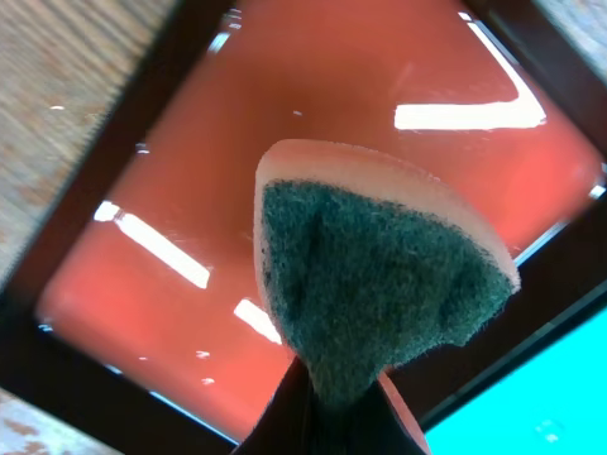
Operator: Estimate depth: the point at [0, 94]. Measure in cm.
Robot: 19.2 cm
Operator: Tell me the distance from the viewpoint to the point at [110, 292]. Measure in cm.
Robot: 22.2 cm
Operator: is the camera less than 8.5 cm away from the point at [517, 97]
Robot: No
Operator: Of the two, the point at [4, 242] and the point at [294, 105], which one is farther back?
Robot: The point at [4, 242]
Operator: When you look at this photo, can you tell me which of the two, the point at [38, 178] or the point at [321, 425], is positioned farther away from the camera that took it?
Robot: The point at [38, 178]
